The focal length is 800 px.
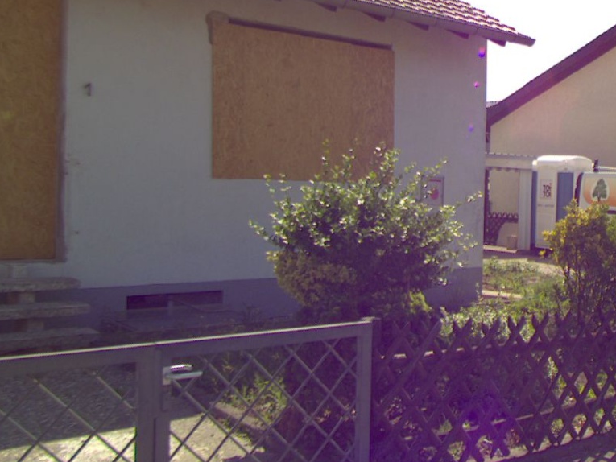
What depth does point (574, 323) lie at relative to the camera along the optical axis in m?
7.18

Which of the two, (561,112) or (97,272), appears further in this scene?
(561,112)

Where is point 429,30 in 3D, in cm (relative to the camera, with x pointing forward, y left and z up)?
(993, -153, 243)

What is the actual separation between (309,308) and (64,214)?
3.99m

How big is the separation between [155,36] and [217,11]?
2.33 feet

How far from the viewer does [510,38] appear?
956cm

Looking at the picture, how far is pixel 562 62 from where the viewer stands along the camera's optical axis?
22639 mm

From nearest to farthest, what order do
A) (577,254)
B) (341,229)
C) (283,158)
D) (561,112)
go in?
(341,229) < (577,254) < (283,158) < (561,112)

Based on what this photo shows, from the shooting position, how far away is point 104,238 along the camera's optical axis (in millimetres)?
8042

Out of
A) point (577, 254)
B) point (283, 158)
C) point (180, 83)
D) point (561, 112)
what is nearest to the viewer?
point (577, 254)

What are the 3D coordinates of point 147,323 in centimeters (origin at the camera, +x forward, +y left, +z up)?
(782, 143, -81)

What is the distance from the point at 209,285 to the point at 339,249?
394cm

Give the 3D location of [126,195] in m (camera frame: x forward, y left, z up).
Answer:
(8.14, 1.69, 0.33)

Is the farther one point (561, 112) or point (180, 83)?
point (561, 112)

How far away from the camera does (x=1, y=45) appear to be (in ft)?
25.6

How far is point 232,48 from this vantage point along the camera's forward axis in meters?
8.60

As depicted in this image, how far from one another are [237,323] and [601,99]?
17.3 metres

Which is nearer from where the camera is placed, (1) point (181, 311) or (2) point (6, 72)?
(2) point (6, 72)

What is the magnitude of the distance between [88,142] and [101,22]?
110 cm

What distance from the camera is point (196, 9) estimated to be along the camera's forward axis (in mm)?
8419

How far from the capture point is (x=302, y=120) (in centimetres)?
908

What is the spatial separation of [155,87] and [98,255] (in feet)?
5.46

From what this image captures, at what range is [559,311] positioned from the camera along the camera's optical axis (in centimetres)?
820
